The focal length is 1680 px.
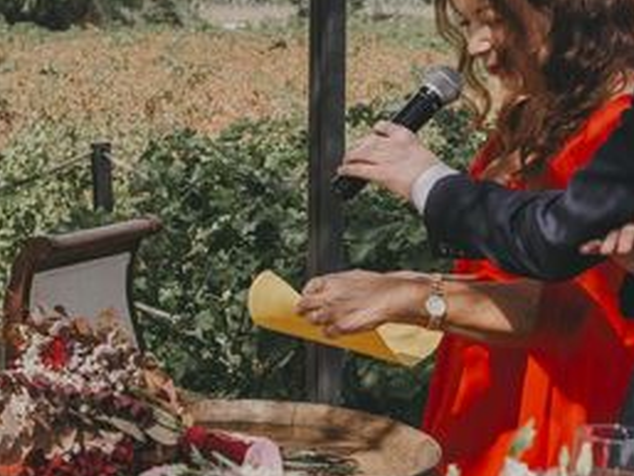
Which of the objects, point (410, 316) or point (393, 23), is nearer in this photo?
point (410, 316)

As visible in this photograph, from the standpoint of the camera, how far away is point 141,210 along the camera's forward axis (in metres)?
6.15

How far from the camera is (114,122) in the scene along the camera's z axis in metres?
23.2

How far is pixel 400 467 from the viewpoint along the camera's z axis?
2.51 meters

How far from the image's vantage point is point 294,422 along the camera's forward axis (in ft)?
9.02

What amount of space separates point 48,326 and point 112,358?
0.42 ft

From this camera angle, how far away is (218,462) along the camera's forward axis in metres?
1.98

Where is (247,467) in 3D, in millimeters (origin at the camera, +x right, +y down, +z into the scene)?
(-67, 222, 1624)

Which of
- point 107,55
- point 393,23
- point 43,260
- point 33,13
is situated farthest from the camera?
point 33,13

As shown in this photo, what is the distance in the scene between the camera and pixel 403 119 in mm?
2392

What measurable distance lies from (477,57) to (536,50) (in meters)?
0.10

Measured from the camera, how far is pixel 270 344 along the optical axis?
18.9 feet

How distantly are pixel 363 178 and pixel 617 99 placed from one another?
46 centimetres

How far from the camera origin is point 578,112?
2424mm

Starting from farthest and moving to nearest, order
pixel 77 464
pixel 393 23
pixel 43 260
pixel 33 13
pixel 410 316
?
pixel 33 13, pixel 393 23, pixel 43 260, pixel 410 316, pixel 77 464

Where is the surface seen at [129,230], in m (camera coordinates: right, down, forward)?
(-0.62, -0.02, 5.57)

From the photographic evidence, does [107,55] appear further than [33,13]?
No

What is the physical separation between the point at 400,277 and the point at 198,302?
363 cm

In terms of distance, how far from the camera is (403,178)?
2048 millimetres

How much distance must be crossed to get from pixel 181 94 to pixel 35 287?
23.3 metres

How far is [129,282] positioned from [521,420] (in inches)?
131

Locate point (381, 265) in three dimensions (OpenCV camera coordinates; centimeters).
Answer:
(20, 9, 537)

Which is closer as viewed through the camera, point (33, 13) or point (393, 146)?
point (393, 146)
